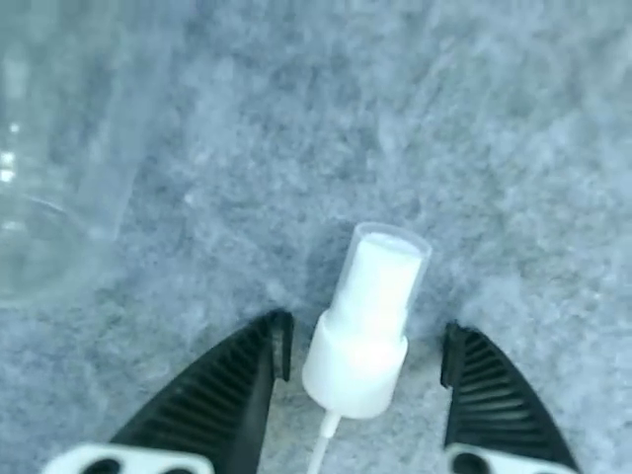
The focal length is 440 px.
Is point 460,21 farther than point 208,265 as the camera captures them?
No

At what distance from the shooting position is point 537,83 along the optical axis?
3.72 inches

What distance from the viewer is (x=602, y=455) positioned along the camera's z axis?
131 mm

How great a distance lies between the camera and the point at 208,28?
92 millimetres

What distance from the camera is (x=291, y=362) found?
0.122 m

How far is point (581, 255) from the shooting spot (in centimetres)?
10.8

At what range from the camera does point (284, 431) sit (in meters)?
0.130

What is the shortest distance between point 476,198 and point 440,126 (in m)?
0.019

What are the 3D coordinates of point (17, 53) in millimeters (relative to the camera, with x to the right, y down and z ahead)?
(-66, -39, 94)

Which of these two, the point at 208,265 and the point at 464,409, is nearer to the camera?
the point at 464,409

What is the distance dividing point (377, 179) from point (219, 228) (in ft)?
0.130

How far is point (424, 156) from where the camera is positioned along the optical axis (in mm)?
100

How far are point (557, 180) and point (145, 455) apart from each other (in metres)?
0.099

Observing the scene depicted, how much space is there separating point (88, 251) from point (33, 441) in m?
0.068

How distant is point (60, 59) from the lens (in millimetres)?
94

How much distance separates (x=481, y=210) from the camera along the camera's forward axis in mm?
105

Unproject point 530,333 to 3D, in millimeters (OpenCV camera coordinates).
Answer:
(53, 25, 117)

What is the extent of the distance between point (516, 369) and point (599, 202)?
4.3cm

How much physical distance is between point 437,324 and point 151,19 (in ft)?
0.318

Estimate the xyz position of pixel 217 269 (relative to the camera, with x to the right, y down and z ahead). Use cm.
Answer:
(-2.8, 0.8, 11.1)
